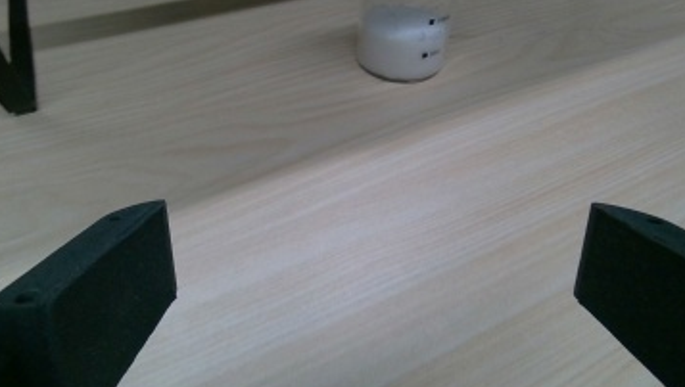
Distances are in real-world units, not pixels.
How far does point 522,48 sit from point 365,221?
9.47 inches

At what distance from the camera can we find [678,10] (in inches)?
16.74

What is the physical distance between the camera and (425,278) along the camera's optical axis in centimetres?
19.7

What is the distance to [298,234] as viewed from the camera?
0.692ft

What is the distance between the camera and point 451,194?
9.26 inches

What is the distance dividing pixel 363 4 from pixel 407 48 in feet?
0.166

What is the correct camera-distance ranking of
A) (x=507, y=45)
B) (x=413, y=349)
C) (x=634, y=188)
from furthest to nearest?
1. (x=507, y=45)
2. (x=634, y=188)
3. (x=413, y=349)

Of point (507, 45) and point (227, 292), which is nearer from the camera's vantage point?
point (227, 292)

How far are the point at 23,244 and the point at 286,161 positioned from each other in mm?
138

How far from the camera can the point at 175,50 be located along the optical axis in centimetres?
33.0

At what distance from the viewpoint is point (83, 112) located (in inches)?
10.63

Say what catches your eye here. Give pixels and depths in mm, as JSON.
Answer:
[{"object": "white-powder jar", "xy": [405, 25], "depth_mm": 300}]

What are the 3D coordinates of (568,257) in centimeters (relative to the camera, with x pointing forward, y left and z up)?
(21.0, -11.3, -3.2)

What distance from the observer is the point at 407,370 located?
168mm

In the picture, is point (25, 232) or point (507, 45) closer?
point (25, 232)

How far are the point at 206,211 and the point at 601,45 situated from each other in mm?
363

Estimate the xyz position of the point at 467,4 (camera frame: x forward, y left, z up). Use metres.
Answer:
(0.412, -0.124, 0.189)

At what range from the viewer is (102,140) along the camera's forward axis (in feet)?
0.829
